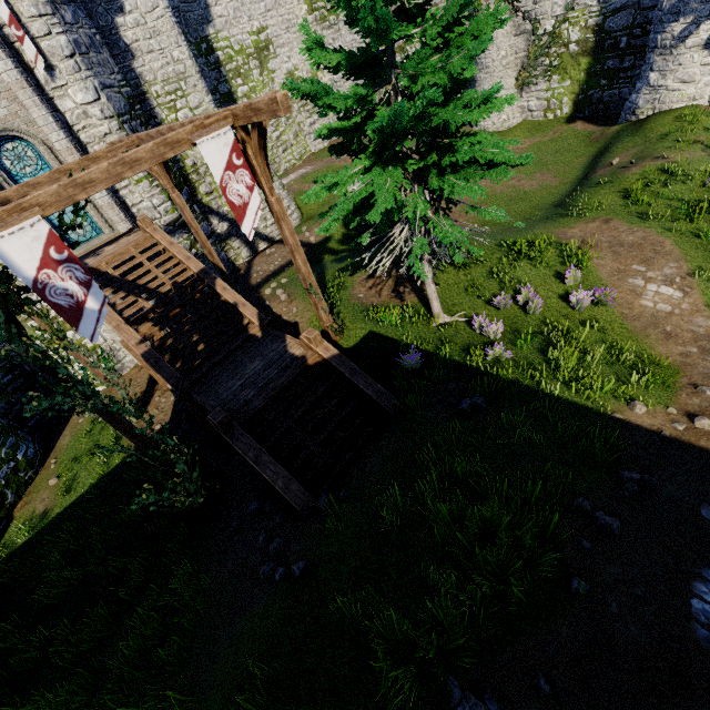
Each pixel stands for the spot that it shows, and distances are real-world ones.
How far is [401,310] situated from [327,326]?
2.42 meters

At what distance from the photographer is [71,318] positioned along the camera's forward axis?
6156 millimetres

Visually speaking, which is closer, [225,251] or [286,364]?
[286,364]

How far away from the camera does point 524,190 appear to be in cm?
1805

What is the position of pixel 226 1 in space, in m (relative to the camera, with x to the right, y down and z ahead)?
(-8.88, -24.48, 24.59)

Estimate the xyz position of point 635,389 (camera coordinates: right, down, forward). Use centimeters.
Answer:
(631, 79, 800)

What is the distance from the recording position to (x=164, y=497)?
8484mm

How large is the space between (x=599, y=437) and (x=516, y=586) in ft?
12.6

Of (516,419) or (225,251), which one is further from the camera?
(225,251)

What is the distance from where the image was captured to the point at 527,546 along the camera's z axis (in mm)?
5051

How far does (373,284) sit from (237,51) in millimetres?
24608

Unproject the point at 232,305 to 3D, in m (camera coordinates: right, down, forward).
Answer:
(-3.98, -1.60, 11.52)

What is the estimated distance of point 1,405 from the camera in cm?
1388

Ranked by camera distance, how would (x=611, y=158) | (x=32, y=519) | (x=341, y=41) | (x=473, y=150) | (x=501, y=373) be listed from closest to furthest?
(x=473, y=150) → (x=501, y=373) → (x=32, y=519) → (x=611, y=158) → (x=341, y=41)

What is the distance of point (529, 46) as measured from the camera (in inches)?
815

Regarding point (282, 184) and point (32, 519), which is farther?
point (282, 184)

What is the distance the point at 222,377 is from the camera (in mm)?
9922

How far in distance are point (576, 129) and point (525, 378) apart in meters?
20.2

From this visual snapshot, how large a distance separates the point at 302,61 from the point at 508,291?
99.0ft

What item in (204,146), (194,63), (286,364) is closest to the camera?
(204,146)

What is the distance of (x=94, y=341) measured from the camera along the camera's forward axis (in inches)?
256

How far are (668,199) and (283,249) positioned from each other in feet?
53.4

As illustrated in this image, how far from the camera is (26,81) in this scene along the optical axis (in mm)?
11203
